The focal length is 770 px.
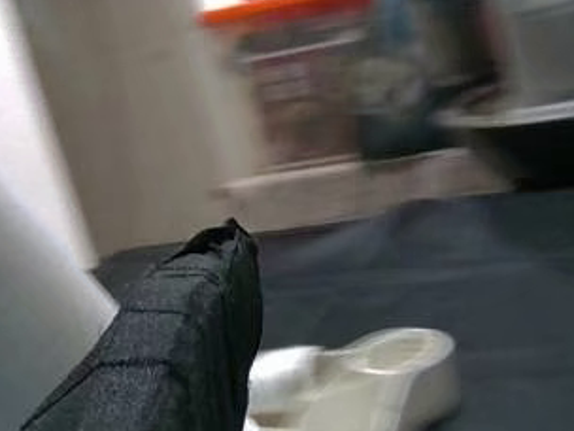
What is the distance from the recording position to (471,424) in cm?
40.5

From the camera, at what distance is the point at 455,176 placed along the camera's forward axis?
106.3 centimetres

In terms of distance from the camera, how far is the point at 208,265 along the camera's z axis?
92mm

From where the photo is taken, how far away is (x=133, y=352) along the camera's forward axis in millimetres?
75

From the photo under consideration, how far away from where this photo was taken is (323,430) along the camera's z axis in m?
0.407

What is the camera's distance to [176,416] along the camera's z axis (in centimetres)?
7.0

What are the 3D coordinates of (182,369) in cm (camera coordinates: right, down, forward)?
(-1.0, 1.4, 7.3)

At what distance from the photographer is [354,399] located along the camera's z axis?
1.372 ft

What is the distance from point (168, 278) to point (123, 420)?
2.3 centimetres

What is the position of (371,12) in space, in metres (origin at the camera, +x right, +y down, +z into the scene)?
(0.122, -0.297, 1.091)

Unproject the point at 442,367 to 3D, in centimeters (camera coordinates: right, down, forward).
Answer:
(9.0, 8.7, 44.1)

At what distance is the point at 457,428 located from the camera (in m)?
0.404

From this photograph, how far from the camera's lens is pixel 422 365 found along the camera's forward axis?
437mm
